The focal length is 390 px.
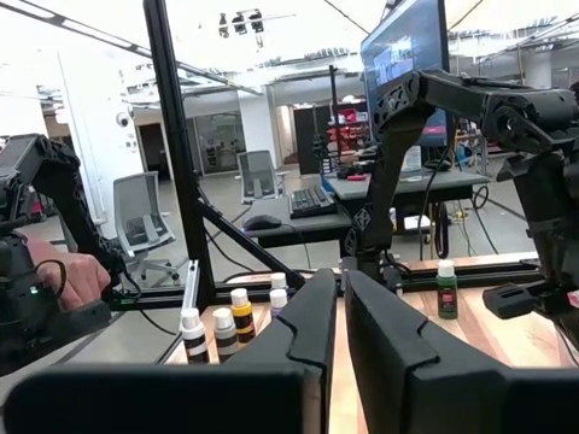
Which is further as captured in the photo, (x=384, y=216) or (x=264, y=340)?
(x=384, y=216)

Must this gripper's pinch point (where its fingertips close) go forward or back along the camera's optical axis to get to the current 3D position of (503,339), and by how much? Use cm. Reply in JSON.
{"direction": "forward", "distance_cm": 49.5}

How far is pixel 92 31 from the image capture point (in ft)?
12.339

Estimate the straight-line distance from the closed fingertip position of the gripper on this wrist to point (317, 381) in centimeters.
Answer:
5.3

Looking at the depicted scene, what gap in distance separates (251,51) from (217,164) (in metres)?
1.522

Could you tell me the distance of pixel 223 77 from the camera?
16.858 ft

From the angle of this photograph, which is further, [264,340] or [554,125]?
[554,125]

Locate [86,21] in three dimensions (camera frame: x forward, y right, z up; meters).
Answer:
(3.676, -1.860, 1.798)

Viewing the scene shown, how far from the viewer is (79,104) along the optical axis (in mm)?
3607

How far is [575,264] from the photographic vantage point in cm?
35.0

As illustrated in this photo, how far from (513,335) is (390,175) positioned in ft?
1.065

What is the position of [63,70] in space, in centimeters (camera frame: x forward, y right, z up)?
(353.2, -198.5, 128.9)

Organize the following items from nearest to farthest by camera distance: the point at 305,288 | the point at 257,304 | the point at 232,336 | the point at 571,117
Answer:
the point at 305,288
the point at 571,117
the point at 232,336
the point at 257,304

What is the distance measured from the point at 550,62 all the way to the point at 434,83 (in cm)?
565.7

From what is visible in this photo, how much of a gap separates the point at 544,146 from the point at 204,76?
206.74 inches

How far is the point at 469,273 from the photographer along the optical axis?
33.15 inches

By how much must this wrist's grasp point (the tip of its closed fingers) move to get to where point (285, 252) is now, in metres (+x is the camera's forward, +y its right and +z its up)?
(1.179, -0.027, -0.097)

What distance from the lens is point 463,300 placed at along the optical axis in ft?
2.431

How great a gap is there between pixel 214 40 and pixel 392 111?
16.515ft

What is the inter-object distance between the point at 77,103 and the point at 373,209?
12.051 ft

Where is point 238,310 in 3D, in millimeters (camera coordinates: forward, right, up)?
(662, -85, -157)

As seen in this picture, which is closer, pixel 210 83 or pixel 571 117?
pixel 571 117

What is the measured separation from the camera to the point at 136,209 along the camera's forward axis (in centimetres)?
339.2

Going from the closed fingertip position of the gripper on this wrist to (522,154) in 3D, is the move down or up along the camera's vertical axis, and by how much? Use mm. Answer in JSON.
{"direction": "up", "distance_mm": 81}

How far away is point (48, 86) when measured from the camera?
469.5 centimetres

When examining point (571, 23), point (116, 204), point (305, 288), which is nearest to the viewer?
point (305, 288)

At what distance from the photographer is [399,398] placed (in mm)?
62
